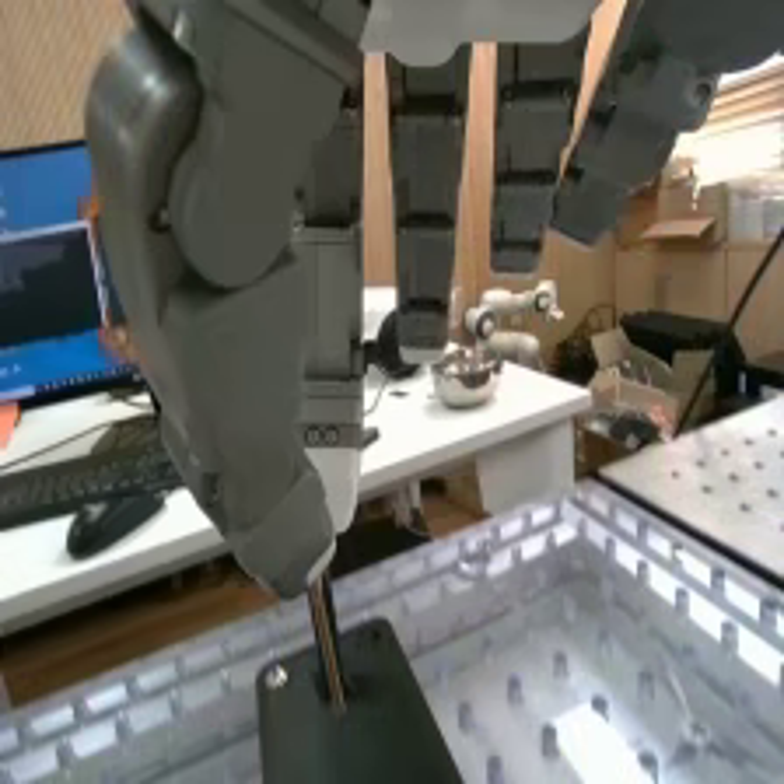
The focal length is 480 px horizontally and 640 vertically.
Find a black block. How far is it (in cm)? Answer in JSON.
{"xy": [386, 726], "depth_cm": 19.5}
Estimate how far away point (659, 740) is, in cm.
18.2
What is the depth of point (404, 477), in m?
0.620
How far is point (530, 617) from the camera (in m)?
0.249
